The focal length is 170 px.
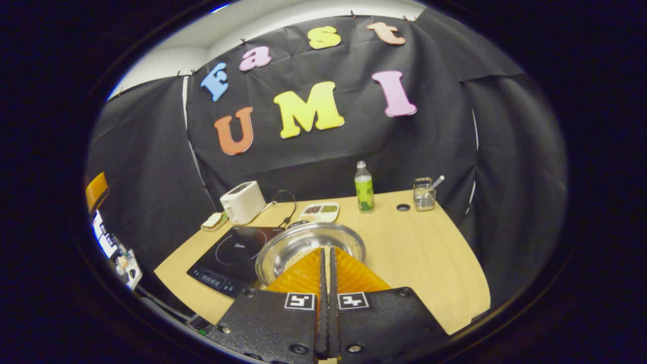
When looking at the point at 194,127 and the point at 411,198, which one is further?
the point at 194,127

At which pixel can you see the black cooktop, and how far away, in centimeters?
[229, 255], 39.1 centimeters

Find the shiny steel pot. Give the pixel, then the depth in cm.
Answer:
(303, 245), 44.1 cm

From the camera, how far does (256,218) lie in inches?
28.78

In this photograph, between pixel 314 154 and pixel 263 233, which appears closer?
pixel 263 233

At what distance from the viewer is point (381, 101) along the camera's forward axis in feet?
2.224

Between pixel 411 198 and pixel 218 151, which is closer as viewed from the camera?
pixel 411 198

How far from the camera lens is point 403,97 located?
0.640 m

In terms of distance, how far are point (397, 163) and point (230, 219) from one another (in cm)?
88.9

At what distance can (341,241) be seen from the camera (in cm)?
42.1

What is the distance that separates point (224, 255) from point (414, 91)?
1134 mm

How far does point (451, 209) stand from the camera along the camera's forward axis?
81.2 centimetres

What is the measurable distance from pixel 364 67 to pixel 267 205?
100.6cm

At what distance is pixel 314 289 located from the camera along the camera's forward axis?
8.0 cm

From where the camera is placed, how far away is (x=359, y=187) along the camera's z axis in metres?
0.577

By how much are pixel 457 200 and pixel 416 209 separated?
554 mm

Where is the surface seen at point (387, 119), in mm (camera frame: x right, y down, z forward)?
(314, -376, 710)

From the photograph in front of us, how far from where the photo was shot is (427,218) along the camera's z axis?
476 mm

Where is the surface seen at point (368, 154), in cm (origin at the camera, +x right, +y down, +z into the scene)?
(22.0, -17.9, 80.1)
